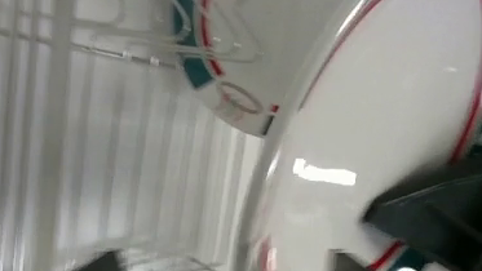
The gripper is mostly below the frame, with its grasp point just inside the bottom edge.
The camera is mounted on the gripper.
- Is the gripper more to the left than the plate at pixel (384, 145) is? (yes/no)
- Yes.
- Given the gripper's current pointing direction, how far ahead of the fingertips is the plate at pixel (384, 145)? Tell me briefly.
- Still 86 mm.
